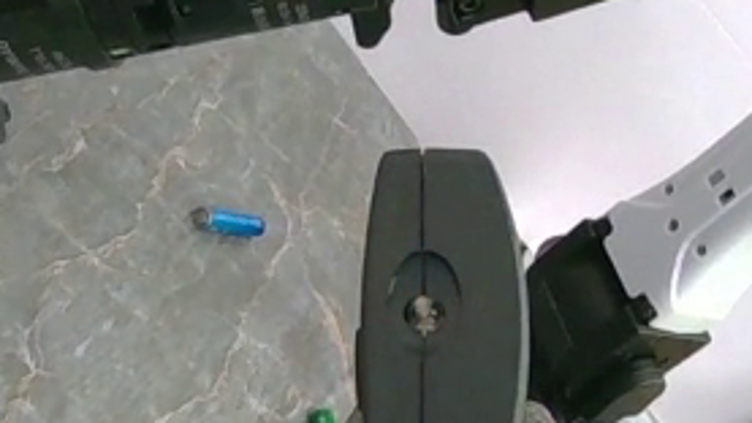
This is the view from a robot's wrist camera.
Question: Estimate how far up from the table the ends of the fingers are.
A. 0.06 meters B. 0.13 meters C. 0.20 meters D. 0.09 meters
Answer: C

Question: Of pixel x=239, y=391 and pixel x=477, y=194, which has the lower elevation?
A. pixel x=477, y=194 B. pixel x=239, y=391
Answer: B

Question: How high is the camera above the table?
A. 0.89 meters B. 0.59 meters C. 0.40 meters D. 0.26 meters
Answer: D

